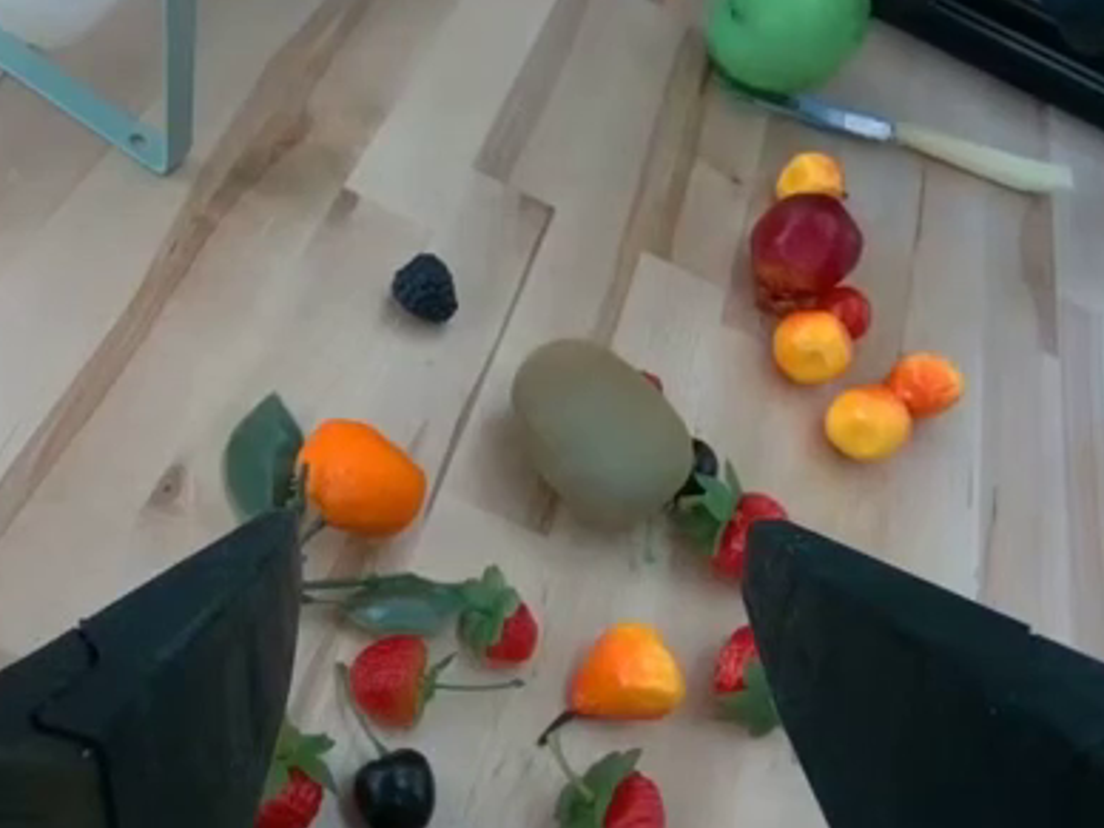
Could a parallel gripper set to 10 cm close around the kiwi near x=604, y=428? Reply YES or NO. YES
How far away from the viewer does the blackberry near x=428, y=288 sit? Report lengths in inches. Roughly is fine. 14 in
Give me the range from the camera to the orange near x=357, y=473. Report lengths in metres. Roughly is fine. 0.29 m
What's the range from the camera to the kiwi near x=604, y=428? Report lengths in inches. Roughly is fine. 13 in
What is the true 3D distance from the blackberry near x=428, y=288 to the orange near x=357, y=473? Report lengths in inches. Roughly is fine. 4 in
